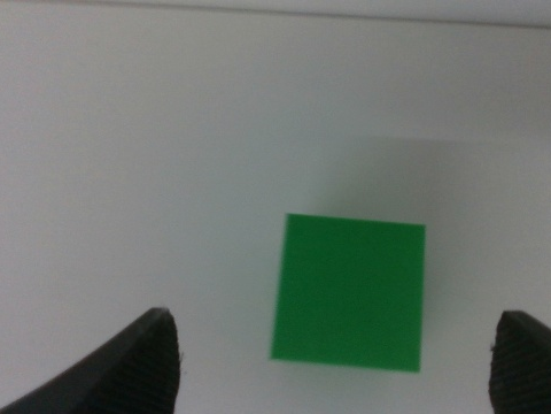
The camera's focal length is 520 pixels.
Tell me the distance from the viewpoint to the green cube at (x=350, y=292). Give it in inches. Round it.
7in
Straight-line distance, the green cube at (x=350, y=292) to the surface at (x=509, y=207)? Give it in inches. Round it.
4in
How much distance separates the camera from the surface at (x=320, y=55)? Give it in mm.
257mm
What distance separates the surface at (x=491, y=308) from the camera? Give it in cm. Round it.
22cm
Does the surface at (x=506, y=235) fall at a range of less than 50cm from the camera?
Yes
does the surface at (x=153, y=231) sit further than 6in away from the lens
Yes
